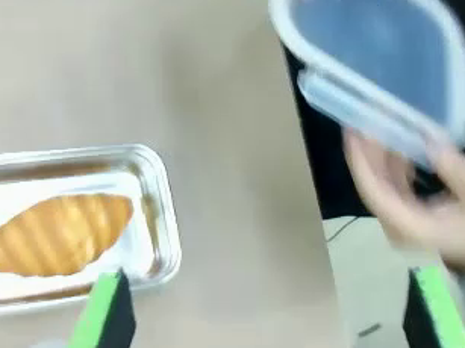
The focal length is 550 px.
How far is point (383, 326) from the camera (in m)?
1.60
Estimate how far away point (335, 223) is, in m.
1.67
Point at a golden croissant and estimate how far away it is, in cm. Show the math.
Position in the image: (52, 239)
Edges: (51, 199), (55, 275)
Size in the image = √((55 − 51)² + (275 − 199)²) = 76 px
Physical size ≈ 6.5 cm
Distance = focal length × physical size / size in the image = 550 × 6.5 / 76 = 47.0 cm
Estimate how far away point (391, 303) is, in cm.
164.3
